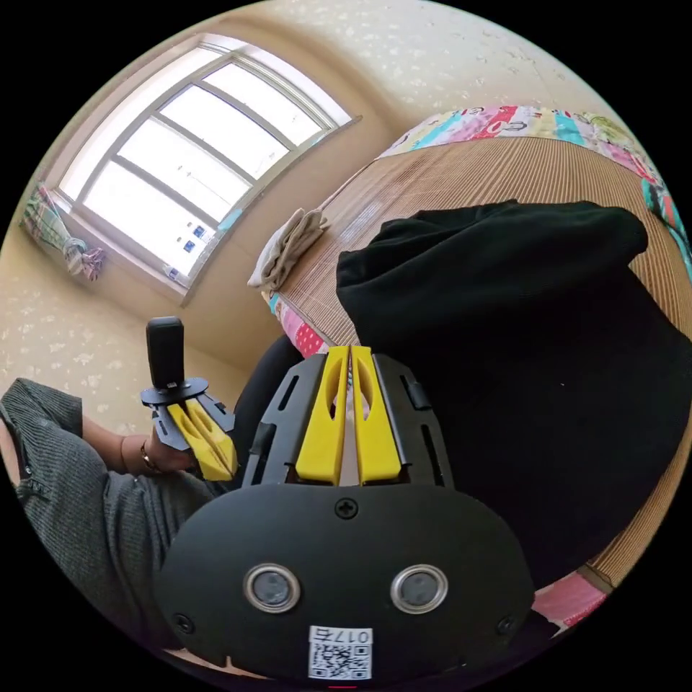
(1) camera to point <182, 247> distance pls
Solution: 1122 mm.
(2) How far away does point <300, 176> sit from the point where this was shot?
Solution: 1205 mm.
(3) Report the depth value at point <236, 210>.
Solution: 1209 mm.
